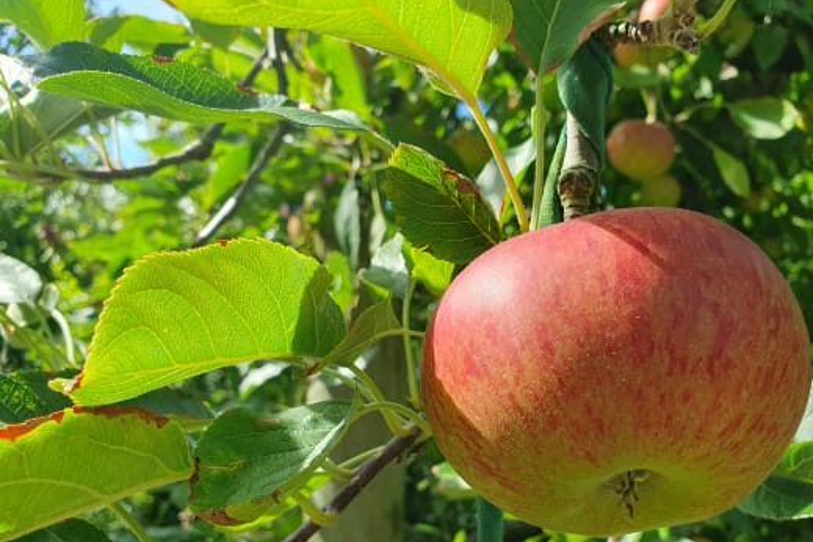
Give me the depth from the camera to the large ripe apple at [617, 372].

308 mm

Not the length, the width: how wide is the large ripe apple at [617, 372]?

83 mm

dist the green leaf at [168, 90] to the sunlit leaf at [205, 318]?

56 mm

